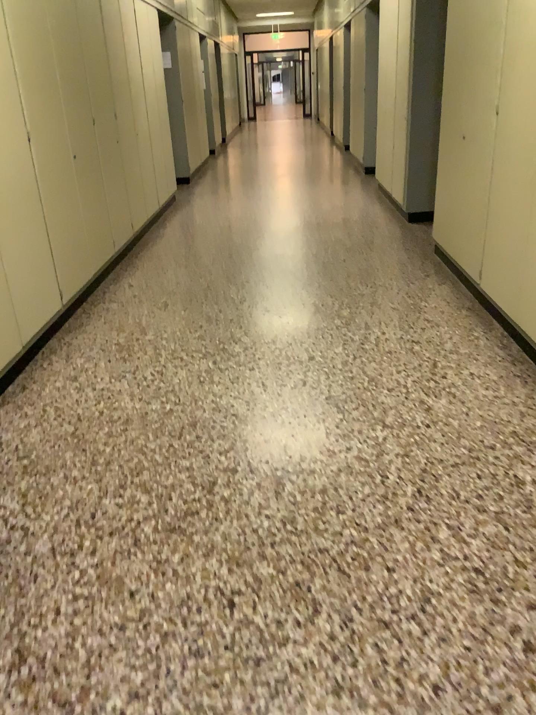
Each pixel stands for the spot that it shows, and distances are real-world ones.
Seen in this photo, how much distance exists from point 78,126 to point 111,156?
0.71m

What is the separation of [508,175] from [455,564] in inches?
83.4

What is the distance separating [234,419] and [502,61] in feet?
7.37

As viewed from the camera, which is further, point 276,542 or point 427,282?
point 427,282

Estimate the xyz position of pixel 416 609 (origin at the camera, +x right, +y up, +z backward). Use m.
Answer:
(0.41, -0.72, -1.65)

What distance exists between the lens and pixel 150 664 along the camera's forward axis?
1.53 meters

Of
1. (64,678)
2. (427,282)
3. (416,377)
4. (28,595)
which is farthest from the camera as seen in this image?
(427,282)

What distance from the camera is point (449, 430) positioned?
2.46 metres

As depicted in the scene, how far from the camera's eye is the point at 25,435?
2598 millimetres

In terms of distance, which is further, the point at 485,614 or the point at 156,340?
the point at 156,340

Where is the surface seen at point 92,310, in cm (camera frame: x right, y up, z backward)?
(-117, 27, -398)

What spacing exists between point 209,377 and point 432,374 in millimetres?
1103

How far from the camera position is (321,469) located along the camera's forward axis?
2266 millimetres

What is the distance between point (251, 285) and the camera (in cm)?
429

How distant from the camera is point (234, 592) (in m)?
1.74

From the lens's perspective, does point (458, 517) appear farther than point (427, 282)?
No

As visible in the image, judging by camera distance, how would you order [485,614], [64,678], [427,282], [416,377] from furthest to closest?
1. [427,282]
2. [416,377]
3. [485,614]
4. [64,678]

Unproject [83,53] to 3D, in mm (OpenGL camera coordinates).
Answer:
(-1333, 2159, -4332)

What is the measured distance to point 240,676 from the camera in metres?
1.49

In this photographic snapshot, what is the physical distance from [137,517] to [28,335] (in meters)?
1.56

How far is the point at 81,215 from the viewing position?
407 centimetres

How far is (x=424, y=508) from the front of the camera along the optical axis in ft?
6.66

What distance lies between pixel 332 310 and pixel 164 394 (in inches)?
53.6
